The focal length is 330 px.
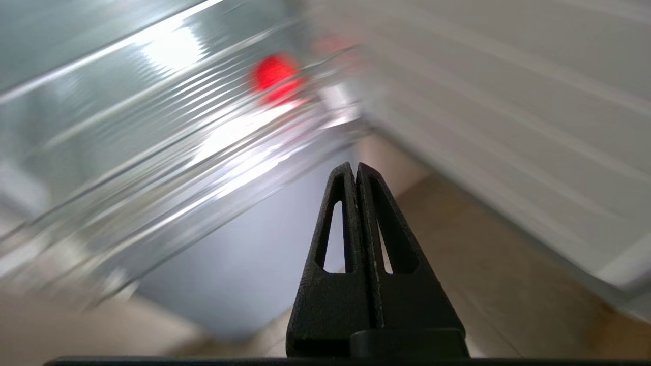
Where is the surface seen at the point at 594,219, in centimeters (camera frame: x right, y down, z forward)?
(26.4, 3.9, 32.7)

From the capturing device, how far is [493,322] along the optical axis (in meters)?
1.082

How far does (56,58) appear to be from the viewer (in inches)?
17.70

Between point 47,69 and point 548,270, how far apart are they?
140.7 centimetres

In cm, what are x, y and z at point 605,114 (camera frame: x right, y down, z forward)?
(22.3, -5.3, 26.5)

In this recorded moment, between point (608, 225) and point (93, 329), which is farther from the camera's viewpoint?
point (93, 329)

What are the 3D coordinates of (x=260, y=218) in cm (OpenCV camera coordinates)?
(-15.1, 8.7, 76.5)

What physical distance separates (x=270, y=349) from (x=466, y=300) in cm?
68.6

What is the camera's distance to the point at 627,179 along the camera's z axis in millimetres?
281

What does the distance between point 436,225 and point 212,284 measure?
2.841 ft

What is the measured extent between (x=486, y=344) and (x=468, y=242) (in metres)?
0.350

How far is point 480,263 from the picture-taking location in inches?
46.96

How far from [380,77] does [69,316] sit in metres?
0.835

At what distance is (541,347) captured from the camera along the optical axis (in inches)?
40.27

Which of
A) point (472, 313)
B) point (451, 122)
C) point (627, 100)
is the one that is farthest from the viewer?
point (472, 313)

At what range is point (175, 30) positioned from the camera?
1.615 ft

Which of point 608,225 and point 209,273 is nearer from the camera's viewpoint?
point 608,225

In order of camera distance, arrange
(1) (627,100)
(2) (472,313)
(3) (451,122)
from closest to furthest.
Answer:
(1) (627,100), (3) (451,122), (2) (472,313)

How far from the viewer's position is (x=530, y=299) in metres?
1.102

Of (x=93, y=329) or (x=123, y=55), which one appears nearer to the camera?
(x=123, y=55)

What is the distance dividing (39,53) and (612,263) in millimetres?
723

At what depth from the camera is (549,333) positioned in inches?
40.86

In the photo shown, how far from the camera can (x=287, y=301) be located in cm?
110.5
